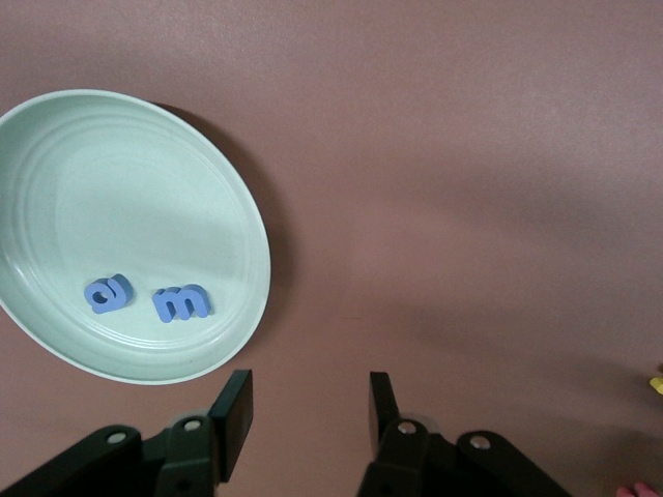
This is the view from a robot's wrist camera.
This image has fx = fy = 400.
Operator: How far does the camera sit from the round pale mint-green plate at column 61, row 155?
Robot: 257 millimetres.
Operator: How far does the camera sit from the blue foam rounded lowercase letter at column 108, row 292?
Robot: 280 millimetres.
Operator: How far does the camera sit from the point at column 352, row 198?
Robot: 259 millimetres.
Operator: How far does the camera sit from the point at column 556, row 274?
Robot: 270 millimetres.
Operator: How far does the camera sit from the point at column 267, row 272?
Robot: 247 millimetres.
